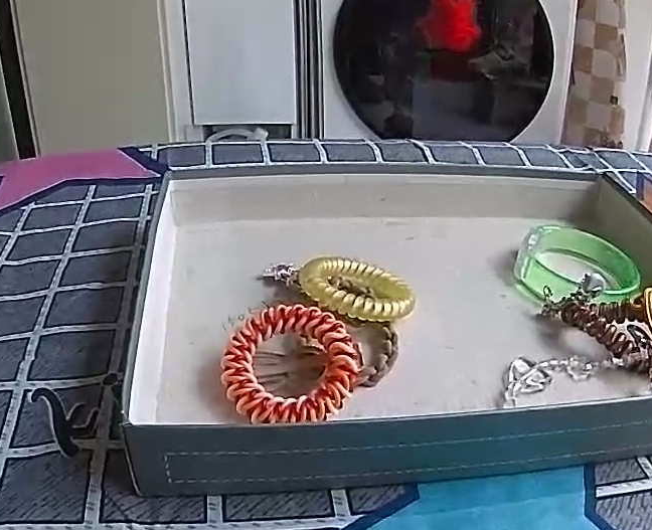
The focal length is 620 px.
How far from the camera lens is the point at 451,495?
20.7 cm

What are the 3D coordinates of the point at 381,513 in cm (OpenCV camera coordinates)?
(2.1, 8.3, 19.9)

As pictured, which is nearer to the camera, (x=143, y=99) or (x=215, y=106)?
(x=143, y=99)

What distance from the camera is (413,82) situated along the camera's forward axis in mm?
1306

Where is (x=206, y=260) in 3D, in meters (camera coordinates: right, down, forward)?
(-0.064, -0.002, 0.332)

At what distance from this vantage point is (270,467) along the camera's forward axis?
0.634 ft

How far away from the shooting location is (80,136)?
3.418 feet

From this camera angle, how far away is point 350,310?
264 millimetres

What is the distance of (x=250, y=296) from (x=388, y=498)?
0.132m

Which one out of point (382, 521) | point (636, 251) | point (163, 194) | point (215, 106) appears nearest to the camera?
point (382, 521)

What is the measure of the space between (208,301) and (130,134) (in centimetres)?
84.4

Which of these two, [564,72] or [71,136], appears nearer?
[71,136]

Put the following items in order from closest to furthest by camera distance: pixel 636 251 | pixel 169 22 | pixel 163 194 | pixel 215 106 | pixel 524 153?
1. pixel 163 194
2. pixel 636 251
3. pixel 524 153
4. pixel 169 22
5. pixel 215 106

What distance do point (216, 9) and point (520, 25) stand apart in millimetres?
653

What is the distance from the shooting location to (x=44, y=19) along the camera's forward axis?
928 millimetres

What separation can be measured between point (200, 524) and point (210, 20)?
124.5 centimetres

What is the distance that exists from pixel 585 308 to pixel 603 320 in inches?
0.51

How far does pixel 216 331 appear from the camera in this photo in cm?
27.7

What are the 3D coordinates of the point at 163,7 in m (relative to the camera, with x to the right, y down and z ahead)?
(-0.250, -0.438, 0.953)

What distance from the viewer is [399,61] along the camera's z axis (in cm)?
128.2

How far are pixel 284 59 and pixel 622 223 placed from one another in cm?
106.1

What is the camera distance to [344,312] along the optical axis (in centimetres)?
26.5

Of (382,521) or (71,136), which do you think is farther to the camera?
(71,136)
